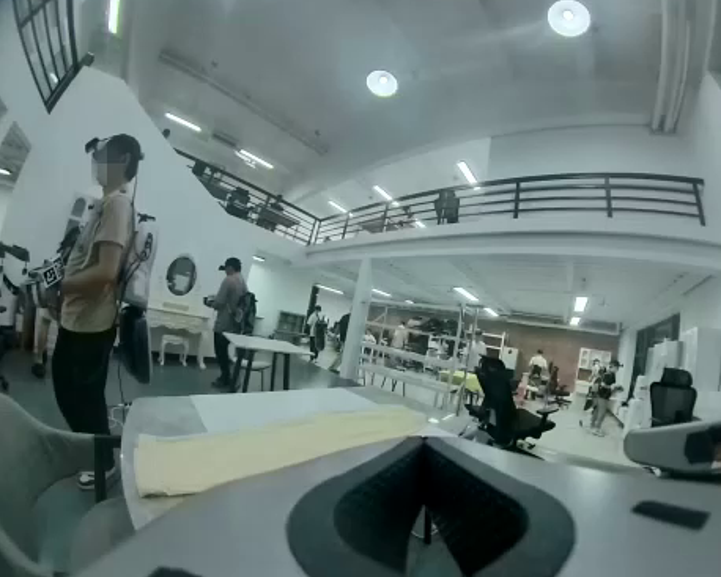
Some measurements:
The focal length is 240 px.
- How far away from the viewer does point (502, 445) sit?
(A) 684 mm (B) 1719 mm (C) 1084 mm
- (B)
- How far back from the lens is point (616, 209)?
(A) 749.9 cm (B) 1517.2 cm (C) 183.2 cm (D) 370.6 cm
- (C)
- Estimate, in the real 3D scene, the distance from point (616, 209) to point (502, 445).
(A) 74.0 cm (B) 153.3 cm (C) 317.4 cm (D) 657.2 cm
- (C)
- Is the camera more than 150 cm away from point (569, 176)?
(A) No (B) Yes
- (B)
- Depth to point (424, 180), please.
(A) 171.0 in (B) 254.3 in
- (B)
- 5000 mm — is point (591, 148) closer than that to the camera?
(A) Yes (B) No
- (A)
